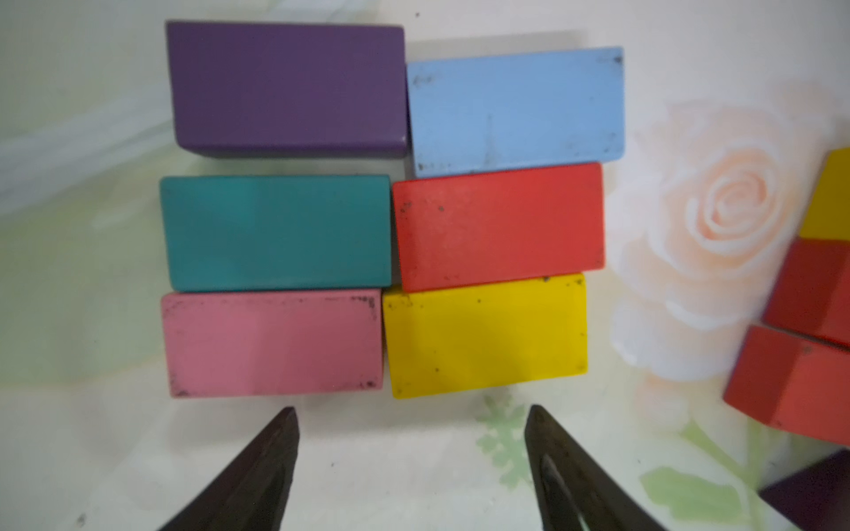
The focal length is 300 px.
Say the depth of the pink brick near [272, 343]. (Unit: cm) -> 8.3 centimetres from the camera.
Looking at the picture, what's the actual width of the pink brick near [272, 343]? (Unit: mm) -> 28 millimetres or so.
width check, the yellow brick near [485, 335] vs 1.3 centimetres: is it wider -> yes
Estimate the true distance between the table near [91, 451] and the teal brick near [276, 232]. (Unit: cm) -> The distance is about 9.8 centimetres.
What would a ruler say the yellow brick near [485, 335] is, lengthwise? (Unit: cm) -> Best guess, 6.0 centimetres.
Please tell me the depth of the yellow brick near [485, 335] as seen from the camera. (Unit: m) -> Roughly 0.087 metres.
